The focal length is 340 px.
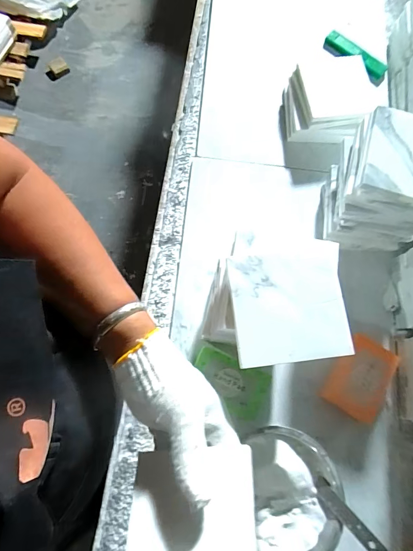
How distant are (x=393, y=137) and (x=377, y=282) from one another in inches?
7.58

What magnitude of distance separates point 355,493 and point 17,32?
1603mm

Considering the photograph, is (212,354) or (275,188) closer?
(212,354)

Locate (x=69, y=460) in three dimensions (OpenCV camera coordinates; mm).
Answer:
(-116, 156, 285)

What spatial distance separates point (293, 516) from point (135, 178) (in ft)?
3.888

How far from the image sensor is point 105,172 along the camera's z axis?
1303 mm

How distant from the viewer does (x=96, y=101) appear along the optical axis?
1306 millimetres

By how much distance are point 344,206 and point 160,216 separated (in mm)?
253

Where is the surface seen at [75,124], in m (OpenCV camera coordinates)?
(-0.500, -0.574, 1.302)

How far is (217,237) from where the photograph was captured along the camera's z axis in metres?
0.490

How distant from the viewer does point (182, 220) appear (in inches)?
19.60

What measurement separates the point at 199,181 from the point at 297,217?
0.152 meters

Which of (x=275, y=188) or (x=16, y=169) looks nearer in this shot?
(x=16, y=169)

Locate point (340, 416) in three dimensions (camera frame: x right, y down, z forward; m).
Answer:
(0.167, 0.176, 0.426)

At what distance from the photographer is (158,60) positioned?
129.4 centimetres

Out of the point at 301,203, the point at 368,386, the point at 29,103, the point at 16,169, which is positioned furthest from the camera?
the point at 29,103

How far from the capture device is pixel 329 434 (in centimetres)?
42.7

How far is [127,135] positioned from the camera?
51.72 inches

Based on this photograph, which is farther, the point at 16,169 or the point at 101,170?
the point at 101,170

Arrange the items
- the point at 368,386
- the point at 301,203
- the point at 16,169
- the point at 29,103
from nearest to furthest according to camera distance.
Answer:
1. the point at 16,169
2. the point at 368,386
3. the point at 301,203
4. the point at 29,103

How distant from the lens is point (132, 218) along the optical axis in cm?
131.0

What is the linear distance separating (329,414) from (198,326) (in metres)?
0.198

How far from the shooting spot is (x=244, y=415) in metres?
0.399
